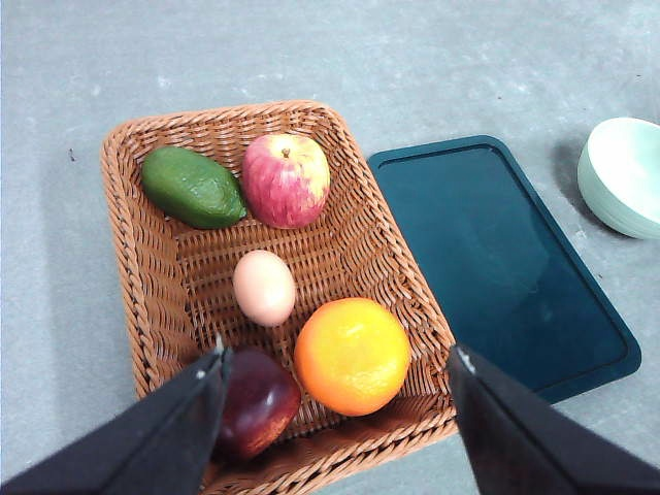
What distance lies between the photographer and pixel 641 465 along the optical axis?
0.074 metres

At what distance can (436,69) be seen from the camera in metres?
0.575

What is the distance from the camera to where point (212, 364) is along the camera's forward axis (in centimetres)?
11.2

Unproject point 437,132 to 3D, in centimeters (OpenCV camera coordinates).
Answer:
(10.4, -12.6, 51.5)

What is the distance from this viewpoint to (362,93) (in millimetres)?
530

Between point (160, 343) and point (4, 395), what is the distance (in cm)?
11.9

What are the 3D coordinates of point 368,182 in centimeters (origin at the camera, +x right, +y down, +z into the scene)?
(2.1, -5.3, 38.2)

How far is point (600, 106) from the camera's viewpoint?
1.927 ft

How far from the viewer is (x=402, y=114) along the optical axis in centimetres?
52.1

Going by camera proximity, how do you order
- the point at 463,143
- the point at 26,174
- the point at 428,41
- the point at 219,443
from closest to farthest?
1. the point at 219,443
2. the point at 26,174
3. the point at 463,143
4. the point at 428,41

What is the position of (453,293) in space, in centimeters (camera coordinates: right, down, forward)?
(9.5, 4.0, 40.6)

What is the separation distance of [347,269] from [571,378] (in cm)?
20.1

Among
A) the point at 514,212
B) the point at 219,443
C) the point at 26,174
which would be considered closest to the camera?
the point at 219,443

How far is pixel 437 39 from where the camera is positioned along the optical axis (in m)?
0.608

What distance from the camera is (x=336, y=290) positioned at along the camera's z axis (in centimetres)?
38.6

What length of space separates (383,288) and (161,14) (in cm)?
43.1

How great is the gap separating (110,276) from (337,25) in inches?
16.28

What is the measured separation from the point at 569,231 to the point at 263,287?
0.318 meters

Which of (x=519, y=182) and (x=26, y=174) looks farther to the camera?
(x=519, y=182)

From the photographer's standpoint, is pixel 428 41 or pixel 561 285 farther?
pixel 428 41

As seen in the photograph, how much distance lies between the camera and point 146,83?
0.487 meters

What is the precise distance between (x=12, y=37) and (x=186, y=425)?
0.571m

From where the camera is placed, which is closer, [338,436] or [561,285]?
[338,436]
